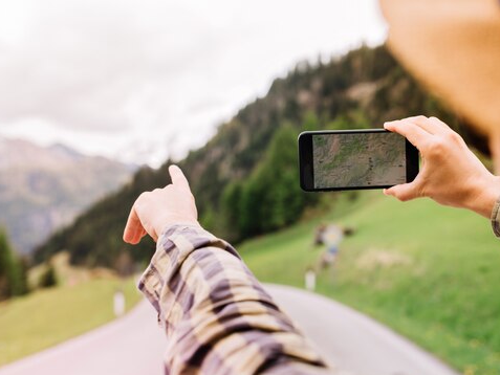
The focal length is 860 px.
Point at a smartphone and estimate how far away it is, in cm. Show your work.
Pixel: (355, 159)
Endpoints: (300, 160), (417, 159)
Span in pixels = sqrt((417 - 300)**2 + (160 - 159)**2) = 117 px
True span ~ 13.6 cm
Distance = focal length * true span / span in pixels = 860 * 13.6 / 117 = 100.0 cm
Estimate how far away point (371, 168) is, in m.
0.990
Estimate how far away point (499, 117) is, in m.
0.617
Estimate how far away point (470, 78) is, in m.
0.628
